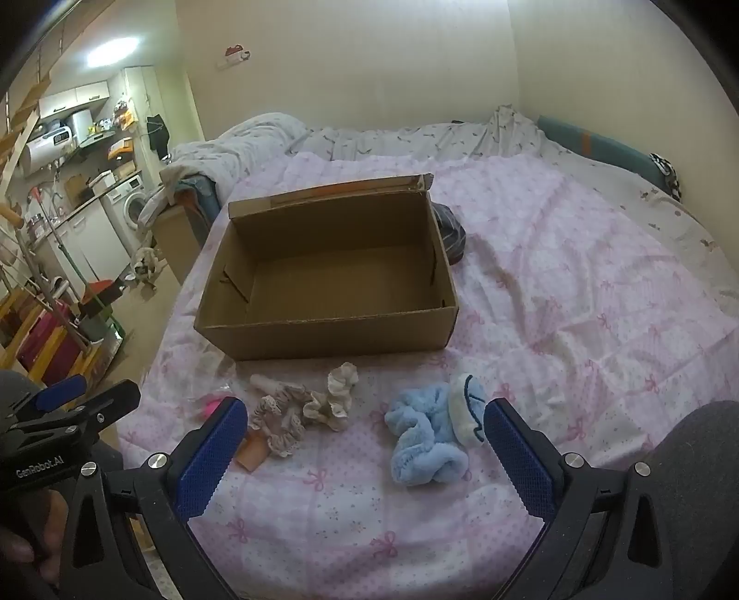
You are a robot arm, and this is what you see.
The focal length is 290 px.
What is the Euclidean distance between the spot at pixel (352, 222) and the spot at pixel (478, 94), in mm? about 1684 millimeters
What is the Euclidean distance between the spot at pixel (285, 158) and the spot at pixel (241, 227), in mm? about 694 millimeters
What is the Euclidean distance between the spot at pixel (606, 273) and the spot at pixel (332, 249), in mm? about 463 millimeters
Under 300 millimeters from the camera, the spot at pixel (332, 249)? no
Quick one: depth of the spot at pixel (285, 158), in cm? about 88.8 centimeters
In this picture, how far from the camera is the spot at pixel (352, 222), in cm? about 38.6 centimeters
